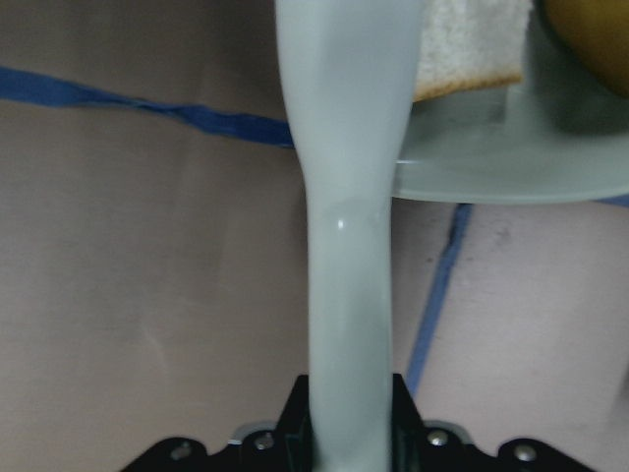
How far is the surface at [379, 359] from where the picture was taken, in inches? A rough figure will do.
The depth is 5 inches.
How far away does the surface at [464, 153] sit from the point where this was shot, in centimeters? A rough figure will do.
I'd estimate 19 centimeters.
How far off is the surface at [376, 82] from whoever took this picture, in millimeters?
120 millimeters from the camera.
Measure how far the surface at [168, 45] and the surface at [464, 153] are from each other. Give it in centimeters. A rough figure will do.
About 13 centimeters.
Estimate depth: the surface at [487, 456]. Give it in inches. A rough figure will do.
I'd estimate 4 inches.
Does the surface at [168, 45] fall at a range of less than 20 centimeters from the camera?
yes
